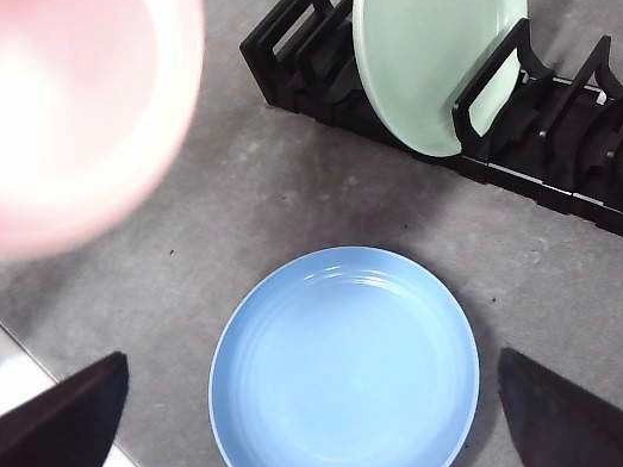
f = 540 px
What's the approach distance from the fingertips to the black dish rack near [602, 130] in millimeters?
319
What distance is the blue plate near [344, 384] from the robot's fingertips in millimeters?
283
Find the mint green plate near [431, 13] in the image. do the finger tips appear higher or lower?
lower
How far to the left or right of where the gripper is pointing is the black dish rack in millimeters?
right: 225
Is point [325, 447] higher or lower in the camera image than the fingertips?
lower
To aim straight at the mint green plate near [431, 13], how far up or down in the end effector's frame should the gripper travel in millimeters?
up: 84
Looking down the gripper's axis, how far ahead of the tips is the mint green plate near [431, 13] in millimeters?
356
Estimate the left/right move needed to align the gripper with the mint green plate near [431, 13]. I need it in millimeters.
right: 93
